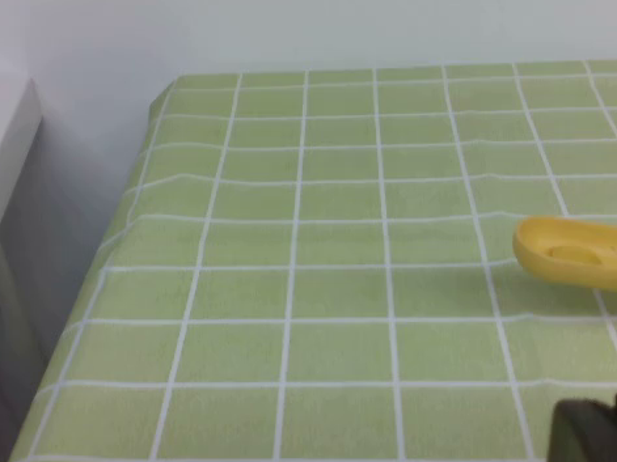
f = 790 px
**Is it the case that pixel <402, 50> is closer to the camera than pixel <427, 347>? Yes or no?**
no

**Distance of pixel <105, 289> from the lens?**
396 mm

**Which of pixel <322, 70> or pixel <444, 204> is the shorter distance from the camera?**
pixel <444, 204>

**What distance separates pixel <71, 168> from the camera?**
664 mm

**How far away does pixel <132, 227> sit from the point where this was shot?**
440 mm

